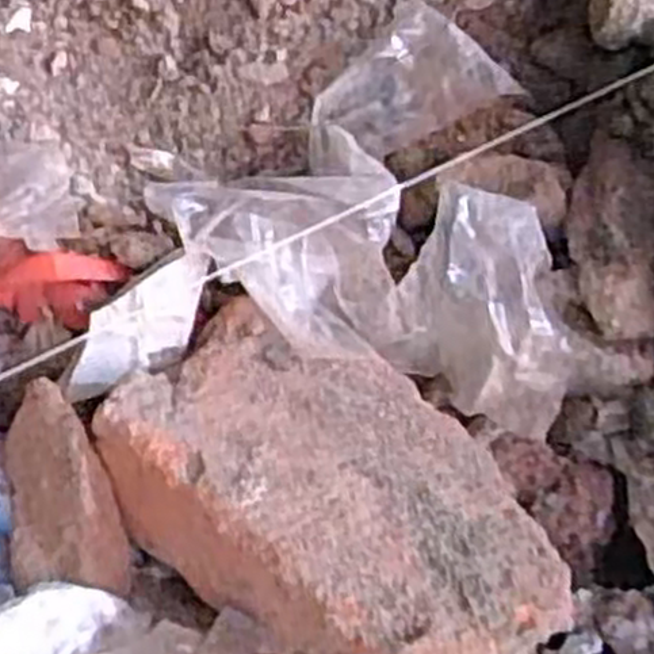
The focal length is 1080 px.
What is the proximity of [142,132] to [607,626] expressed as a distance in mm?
223

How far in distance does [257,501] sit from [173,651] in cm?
4.6

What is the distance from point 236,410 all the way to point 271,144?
0.400 feet

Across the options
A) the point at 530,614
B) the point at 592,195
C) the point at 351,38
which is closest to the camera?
the point at 530,614

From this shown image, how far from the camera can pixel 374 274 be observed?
1.136 ft

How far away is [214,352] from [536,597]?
4.38 inches

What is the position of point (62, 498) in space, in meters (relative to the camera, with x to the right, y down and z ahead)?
(-0.073, 0.047, 0.294)

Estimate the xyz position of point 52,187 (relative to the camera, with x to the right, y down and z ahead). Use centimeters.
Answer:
(-8.6, -4.4, 33.1)

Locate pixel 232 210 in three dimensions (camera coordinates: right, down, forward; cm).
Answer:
(-2.9, -3.6, 33.0)

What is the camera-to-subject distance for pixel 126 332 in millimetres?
319

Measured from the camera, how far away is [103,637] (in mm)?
288

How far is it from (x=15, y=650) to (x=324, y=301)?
13.6cm

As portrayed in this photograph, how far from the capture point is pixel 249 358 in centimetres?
31.8

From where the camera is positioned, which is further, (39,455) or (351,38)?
(351,38)

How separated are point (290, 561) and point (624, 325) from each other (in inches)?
5.09

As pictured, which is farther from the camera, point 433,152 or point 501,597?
point 433,152

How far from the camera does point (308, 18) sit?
40.4 cm

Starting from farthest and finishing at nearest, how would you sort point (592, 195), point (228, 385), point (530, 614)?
point (592, 195) > point (228, 385) > point (530, 614)

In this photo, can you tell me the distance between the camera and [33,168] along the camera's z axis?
0.332 metres

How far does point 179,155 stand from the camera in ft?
1.252

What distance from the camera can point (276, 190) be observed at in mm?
341

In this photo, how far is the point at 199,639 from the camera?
11.23 inches
